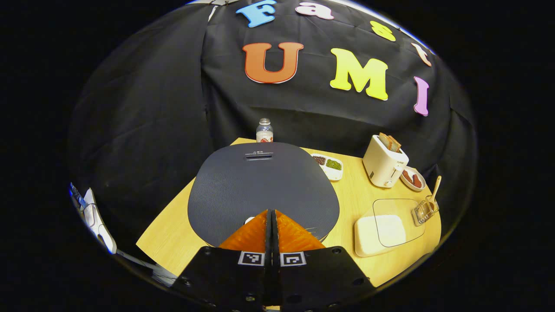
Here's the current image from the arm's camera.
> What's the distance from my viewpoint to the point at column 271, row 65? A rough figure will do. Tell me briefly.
56 centimetres from the camera.
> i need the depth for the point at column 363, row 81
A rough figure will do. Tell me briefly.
Depth: 51 centimetres.
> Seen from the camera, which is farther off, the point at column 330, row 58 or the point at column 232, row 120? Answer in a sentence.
That's the point at column 232, row 120.
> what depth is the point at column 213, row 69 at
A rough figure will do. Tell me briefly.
56 centimetres.
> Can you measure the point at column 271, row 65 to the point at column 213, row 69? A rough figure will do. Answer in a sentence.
I'd say 33 centimetres.
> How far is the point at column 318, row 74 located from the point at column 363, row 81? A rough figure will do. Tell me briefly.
roughly 25 centimetres
